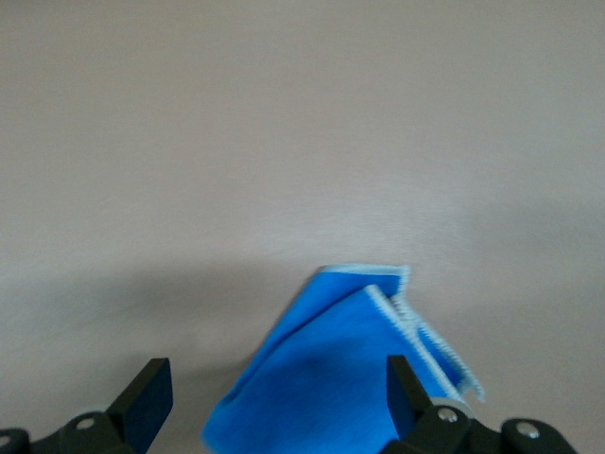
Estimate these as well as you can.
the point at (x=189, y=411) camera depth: 213mm
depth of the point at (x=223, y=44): 240mm
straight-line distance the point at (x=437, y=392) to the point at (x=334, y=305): 74mm
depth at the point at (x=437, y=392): 202mm
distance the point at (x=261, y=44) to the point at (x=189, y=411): 234mm
